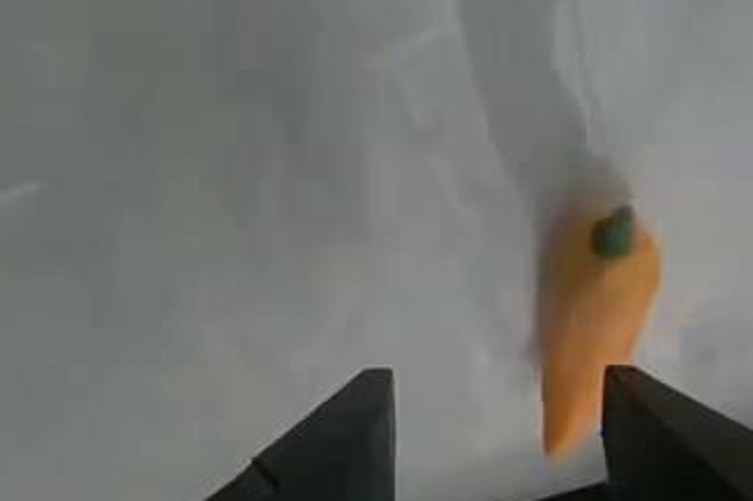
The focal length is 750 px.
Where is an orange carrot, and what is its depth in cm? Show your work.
Position in the image: (594, 319)
Endpoints: (538, 328), (640, 334)
Size in the image = sqrt((640 - 538)^2 + (334 - 328)^2) = 102 px
Actual size: about 1.9 cm
Depth = focal length * actual size / size in the image = 750 * 1.9 / 102 = 14.0 cm
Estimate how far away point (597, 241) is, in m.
0.129
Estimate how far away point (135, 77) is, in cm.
9.9
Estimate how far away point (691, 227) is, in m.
0.132
